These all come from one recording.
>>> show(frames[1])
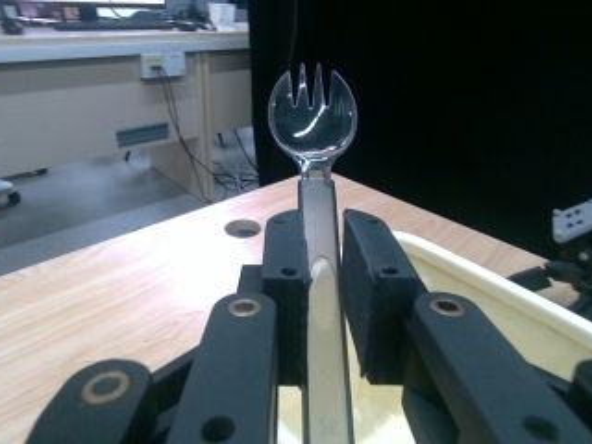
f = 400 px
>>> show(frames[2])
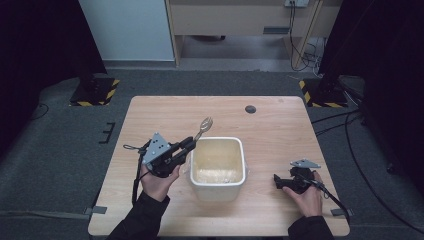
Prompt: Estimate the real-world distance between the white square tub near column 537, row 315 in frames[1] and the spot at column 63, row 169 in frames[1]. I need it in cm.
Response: Approximately 233.7 cm.

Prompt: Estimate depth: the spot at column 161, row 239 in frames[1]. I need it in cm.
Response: The camera is 52.0 cm from the spot at column 161, row 239 in frames[1].

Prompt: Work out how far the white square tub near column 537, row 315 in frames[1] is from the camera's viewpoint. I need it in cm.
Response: About 21.3 cm.

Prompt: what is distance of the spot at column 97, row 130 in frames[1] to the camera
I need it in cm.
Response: Roughly 140.9 cm.

